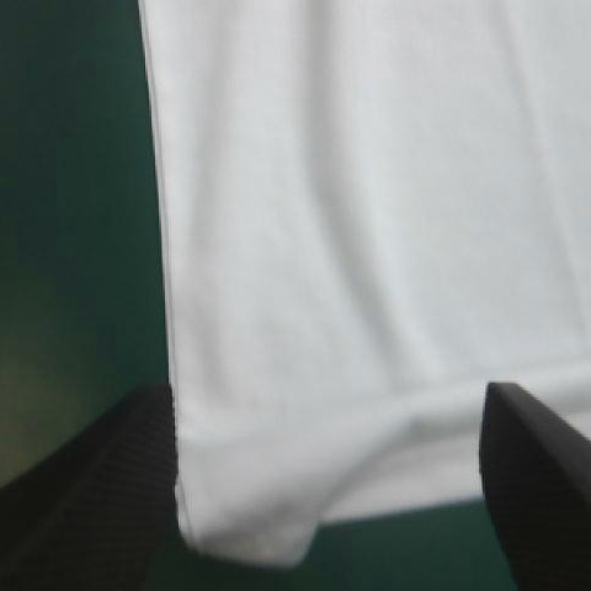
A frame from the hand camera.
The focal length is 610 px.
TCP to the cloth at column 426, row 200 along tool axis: 0.125 m
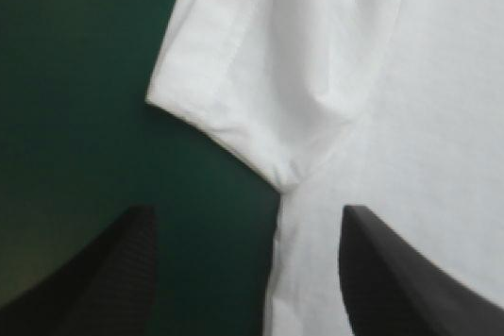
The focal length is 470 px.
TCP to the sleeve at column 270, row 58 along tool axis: 0.071 m
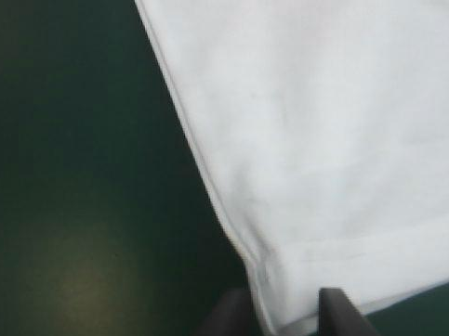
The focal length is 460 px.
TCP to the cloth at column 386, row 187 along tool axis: 0.067 m
